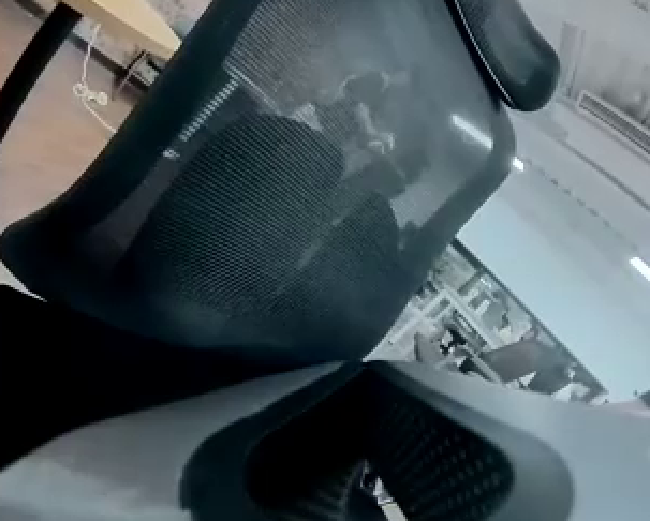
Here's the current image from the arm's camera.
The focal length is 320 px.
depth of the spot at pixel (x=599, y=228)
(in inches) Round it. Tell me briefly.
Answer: 119 inches or so.
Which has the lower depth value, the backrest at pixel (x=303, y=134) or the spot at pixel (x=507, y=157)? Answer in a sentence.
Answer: The backrest at pixel (x=303, y=134) is nearer.
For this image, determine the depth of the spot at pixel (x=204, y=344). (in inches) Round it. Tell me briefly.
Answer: Approximately 13 inches.
